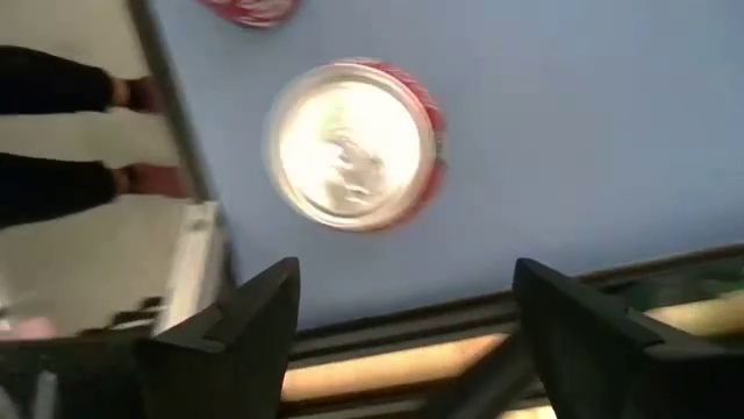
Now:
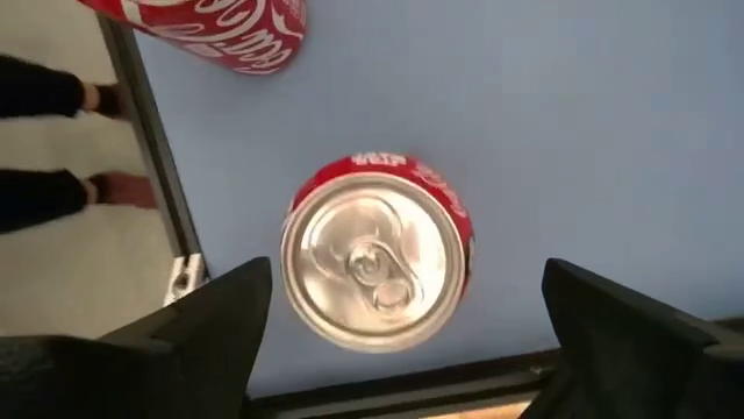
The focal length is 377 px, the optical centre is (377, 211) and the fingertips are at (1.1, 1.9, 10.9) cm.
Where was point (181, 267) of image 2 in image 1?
[198, 212]
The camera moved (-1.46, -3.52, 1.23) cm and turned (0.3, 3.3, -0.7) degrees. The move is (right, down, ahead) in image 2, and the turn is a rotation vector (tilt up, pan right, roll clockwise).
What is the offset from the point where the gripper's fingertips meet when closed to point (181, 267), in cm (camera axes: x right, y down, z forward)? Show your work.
In image 1: (198, 212)
Lens distortion: small
Corrected for the turn = (198, 212) rotated by (-0.3, -3.3, 0.7) degrees = (171, 212)
Disparity in y = 212 - 267 = -55 px
Pixels from centre = 212 - 211 = 1 px
Depth = (focal length * move down - pixels from centre * move ahead) / disparity = (377 * (-3.52) - 1 * 1.23) / (-55) = (-1327.04 - 1.23) / (-55) = -1328.27 / (-55) = 24.2 cm
Right of the camera = (x - centre x) * depth / focal length = (181 - 377) * 24.2 / 377 = -12.6 cm
Down from the camera = (y - centre y) * depth / focal length = (267 - 211) * 24.2 / 377 = 3.6 cm
From the fingertips = (right, down, depth) - fingertips = (-12.6, 3.6, 24.2) - (1.1, 1.9, 10.9) = (-13.7, 1.7, 13.3) cm
If I closed now, would that point be between the fingertips? no
